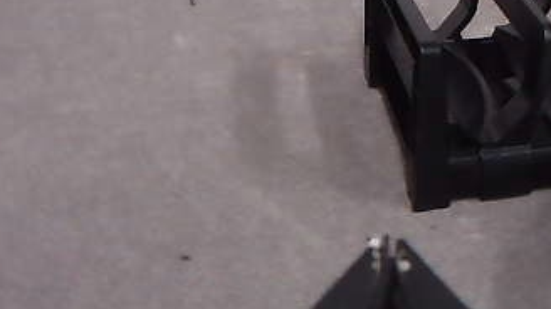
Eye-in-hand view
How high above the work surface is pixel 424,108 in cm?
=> 4.9 centimetres.
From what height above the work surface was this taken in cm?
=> 21.5 centimetres.
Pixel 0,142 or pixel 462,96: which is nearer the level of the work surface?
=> Pixel 0,142.
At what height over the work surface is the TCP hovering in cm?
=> 12.0 centimetres.
